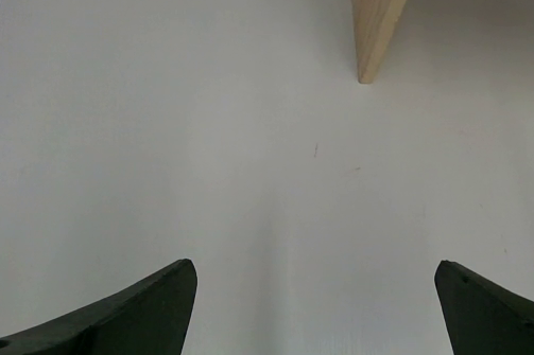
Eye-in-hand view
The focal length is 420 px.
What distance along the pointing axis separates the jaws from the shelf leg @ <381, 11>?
approximately 30.9 centimetres
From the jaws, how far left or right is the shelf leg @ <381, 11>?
right: 5.3 centimetres
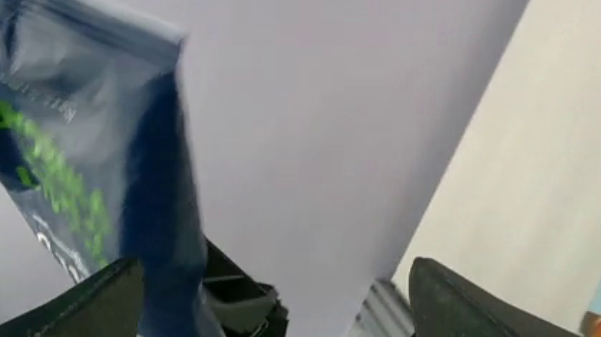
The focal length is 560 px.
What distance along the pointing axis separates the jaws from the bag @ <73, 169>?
approximately 2.7 centimetres
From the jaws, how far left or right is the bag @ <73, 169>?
left: 5.8 centimetres
